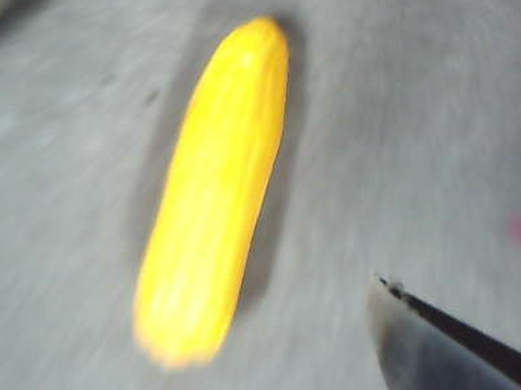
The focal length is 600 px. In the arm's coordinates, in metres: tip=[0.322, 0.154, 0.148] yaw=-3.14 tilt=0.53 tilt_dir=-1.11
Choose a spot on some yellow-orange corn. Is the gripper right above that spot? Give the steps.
Yellow-orange corn: at (220, 167)
Where the gripper would land: (255, 276)
Error right in the picture ≈ -0.009 m
Error up in the picture ≈ 0.043 m
Picture right, in the arm's axes = (cos(yaw), sin(yaw)) = (cos(-3.14), sin(-3.14)) = (-1.000, -0.002)
Picture up, in the arm's axes = (-sin(yaw), cos(yaw)) = (0.002, -1.000)
Move = error right × picture right + error up × picture up = -0.009 × (-1.000, -0.002) + 0.043 × (0.002, -1.000) = (0.009, -0.043) m
Target = tip + move = (0.322, 0.154) + (0.009, -0.043) = (0.331, 0.111) m
Length of the move = √(0.009² + (-0.043)²) = 0.044 m
Lined up (within 0.02 m)? 0.044 ≥ 0.02, so no
